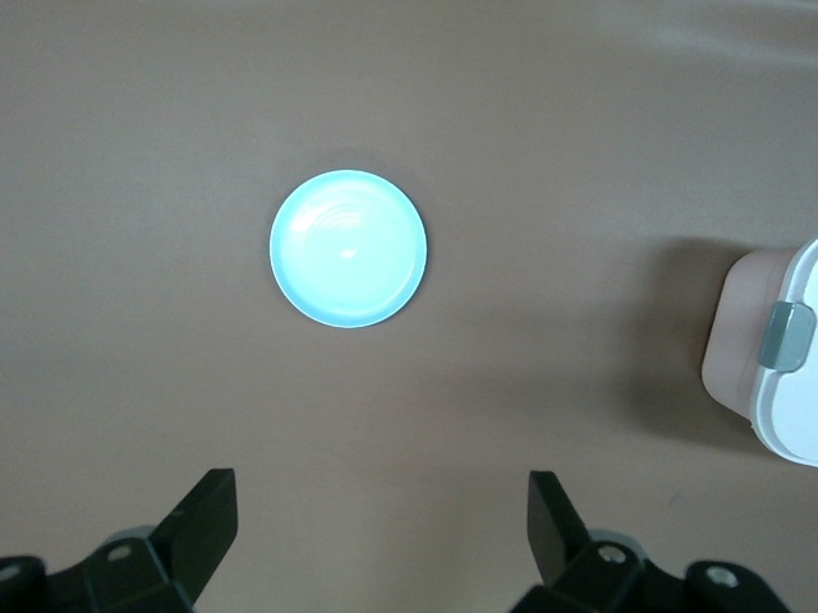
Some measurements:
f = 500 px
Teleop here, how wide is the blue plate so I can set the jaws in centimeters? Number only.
18.5
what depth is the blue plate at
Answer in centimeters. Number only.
59.6
